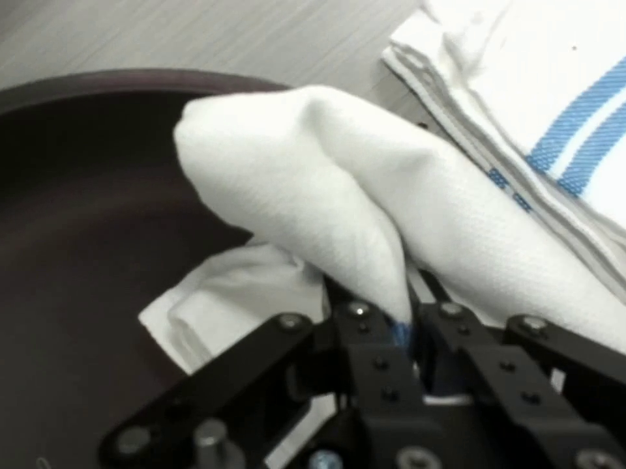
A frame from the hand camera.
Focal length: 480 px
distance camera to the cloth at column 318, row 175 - 13.2 centimetres
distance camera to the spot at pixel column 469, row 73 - 18.6 centimetres
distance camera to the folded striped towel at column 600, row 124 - 19.1 centimetres
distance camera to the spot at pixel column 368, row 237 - 13.4 centimetres
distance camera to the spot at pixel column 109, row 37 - 19.4 centimetres
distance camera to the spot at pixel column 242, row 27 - 19.8 centimetres
